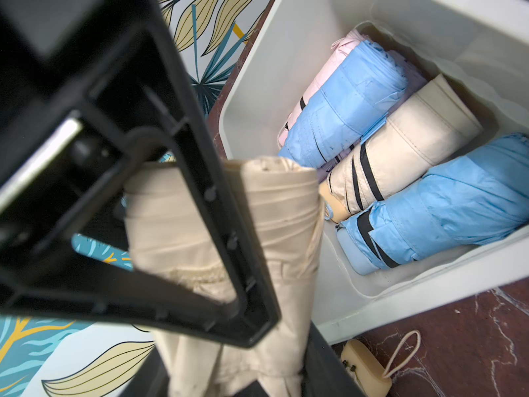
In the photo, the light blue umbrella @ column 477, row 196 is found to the right of the gripper.
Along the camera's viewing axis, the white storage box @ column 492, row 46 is 11.8cm out.
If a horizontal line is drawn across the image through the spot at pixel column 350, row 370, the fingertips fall above it.
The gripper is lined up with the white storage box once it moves 13.4cm right and 10.2cm up.
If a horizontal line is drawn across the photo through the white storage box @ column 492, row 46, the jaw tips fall below it.
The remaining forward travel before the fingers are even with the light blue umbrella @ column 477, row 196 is 8.8cm.
